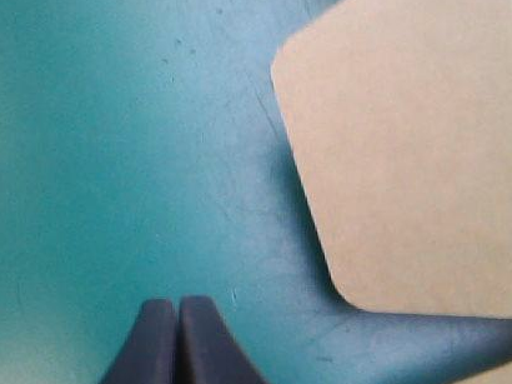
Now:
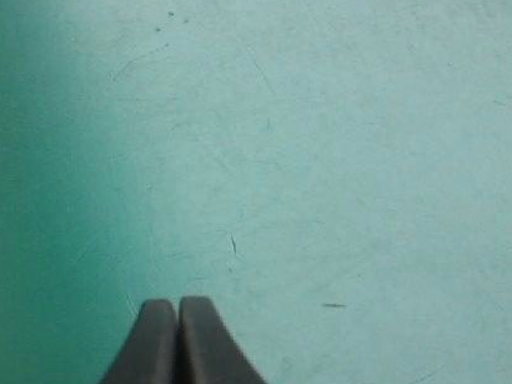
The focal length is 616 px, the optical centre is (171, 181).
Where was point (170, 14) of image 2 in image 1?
[177, 42]
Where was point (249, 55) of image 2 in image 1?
[254, 93]
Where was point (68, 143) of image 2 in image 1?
[83, 187]
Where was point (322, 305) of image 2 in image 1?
[312, 358]
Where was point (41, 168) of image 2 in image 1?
[60, 213]
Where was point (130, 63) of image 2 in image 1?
[139, 99]
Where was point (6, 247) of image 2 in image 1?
[34, 291]
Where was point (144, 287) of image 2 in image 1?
hidden
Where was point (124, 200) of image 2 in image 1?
[136, 249]
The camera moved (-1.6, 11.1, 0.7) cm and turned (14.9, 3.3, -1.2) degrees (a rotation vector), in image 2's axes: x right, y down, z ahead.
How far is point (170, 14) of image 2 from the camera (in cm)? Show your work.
In image 1: (177, 42)
Lens distortion: small
Without the rotation = (177, 42) rotated by (-14.9, -3.3, 1.2) degrees = (143, 204)
Parallax in y = 204 - 14 = 190 px
Pixels from centre = 204 - 181 = 23 px
Depth = (focal length * move down - pixels from centre * move ahead) / parallax = (616 * 11.1 - 23 * 0.7) / 190 = (6837.6 - 16.1) / 190 = 6821.5 / 190 = 35.9 cm
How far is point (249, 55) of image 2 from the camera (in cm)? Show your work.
In image 1: (254, 93)
Lens distortion: small
Without the rotation = (254, 93) rotated by (-14.9, -3.3, 1.2) degrees = (218, 256)
Parallax in y = 256 - 55 = 201 px
Pixels from centre = 256 - 181 = 75 px
Depth = (focal length * move down - pixels from centre * move ahead) / parallax = (616 * 11.1 - 75 * 0.7) / 201 = (6837.6 - 52.5) / 201 = 6785.1 / 201 = 33.8 cm
